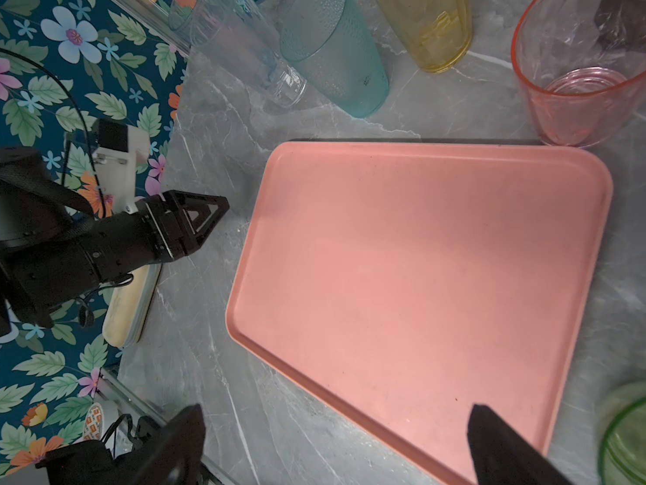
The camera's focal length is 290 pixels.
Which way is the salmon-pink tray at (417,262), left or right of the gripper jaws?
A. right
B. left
A
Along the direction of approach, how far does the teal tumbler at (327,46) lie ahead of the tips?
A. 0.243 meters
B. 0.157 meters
A
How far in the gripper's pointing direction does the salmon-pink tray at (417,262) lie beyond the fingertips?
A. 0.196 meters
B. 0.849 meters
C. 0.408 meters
A
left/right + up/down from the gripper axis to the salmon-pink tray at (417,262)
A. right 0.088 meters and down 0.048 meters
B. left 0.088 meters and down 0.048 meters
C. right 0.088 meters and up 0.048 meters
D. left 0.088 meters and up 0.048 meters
A
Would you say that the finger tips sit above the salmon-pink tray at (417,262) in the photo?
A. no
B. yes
A
